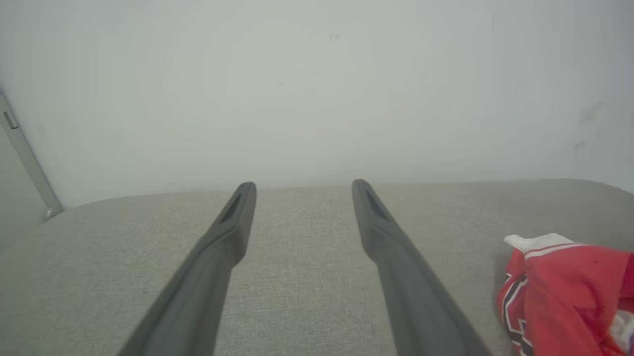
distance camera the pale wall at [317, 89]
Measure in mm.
507 mm
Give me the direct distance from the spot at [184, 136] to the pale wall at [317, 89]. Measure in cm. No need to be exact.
30 cm
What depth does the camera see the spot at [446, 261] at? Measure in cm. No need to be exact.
27 cm
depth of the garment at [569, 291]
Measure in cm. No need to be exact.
16 cm
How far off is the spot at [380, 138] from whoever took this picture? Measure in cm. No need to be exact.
57 cm
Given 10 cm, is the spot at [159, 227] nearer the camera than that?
No
